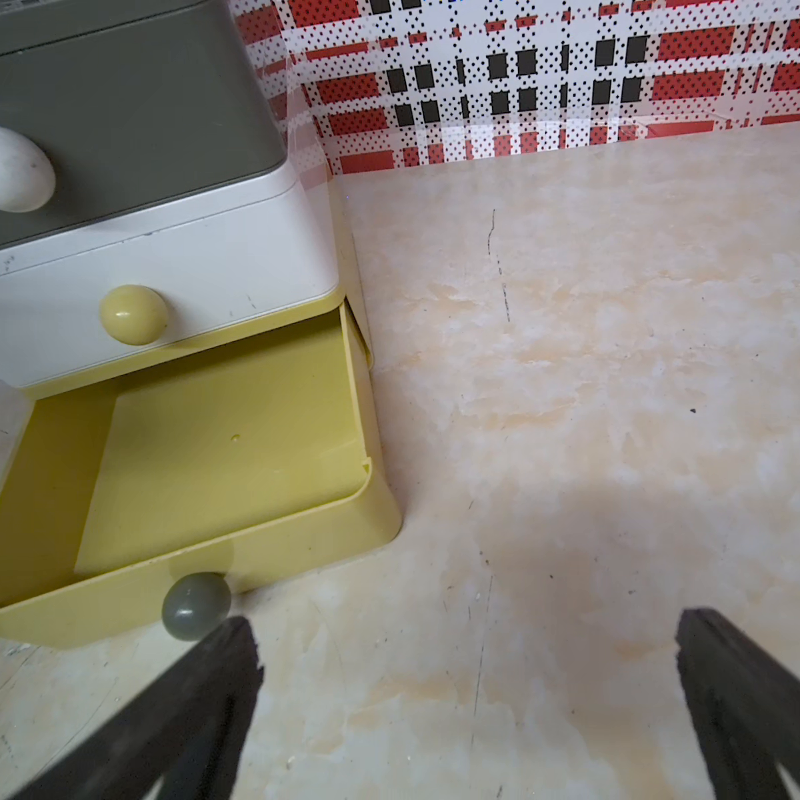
[request] Is the white knob at [1, 168] positioned less than 400 millimetres from the arm's fingertips?
[reply] Yes.
[request] What's the left-right and up-down distance between where the gripper is pointing and the yellow knob at [134, 309]? Answer in millimetres. A rough figure will do.
[reply] Left by 167 millimetres; up by 23 millimetres.
[request] Give the sideways, vertical and forward/back distances from the fingertips to the white drawer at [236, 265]. Answer in millimetres. A rough figure will do.
[reply] Left by 125 millimetres; up by 38 millimetres; forward by 180 millimetres.
[request] Would a 200 millimetres advance of the TCP along its approach vector fall short of the yellow knob at [134, 309]?
[reply] No.
